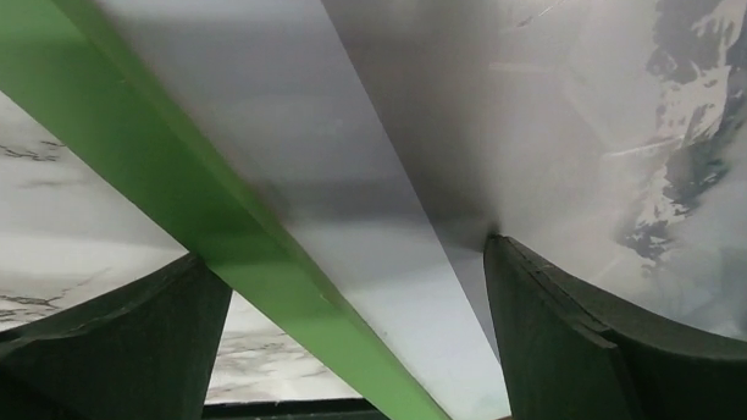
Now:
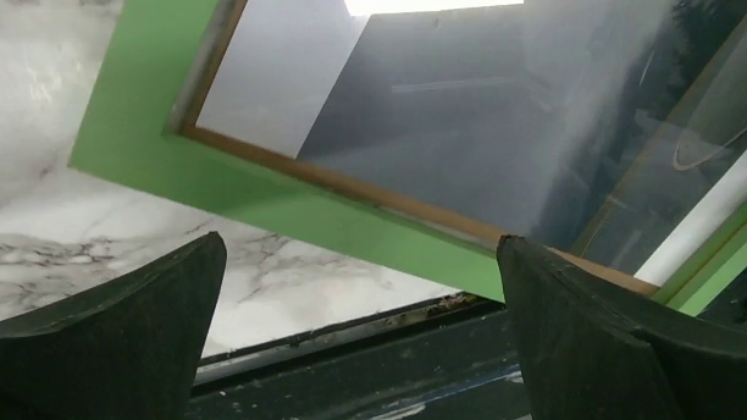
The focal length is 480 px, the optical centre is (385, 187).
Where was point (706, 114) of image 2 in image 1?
out of view
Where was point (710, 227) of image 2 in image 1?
hidden
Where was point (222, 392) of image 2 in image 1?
[258, 418]
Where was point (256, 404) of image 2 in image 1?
out of view
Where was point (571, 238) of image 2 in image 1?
hidden
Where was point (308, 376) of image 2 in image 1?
[334, 419]
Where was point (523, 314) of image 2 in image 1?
on the gripper
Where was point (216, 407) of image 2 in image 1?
out of view
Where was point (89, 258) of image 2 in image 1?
hidden
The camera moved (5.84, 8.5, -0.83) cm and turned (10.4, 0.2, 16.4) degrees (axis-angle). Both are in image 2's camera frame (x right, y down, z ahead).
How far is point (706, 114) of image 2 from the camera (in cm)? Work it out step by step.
In image 1: out of view, so can't triangulate
Estimated depth ≈ 24.3 cm
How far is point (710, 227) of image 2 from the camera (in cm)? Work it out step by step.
In image 1: hidden, so can't triangulate
Estimated depth ≈ 29.8 cm
